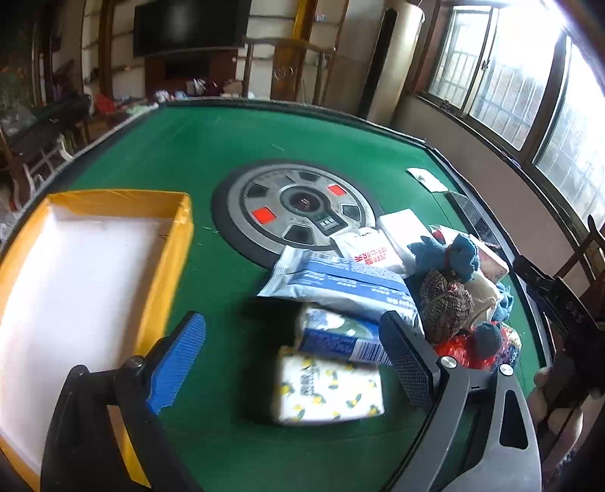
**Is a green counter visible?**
Yes.

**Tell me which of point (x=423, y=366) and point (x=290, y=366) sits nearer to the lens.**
Point (x=423, y=366).

